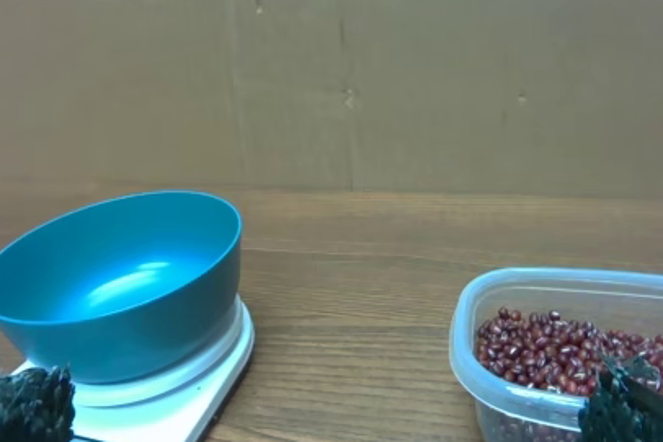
the blue bowl located at 106,292 along-axis offset from the gripper tips = 0.271 m
end effector tip to the white scale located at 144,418 distance = 0.266 m
the blue bowl located at 106,292 left/right of gripper = left
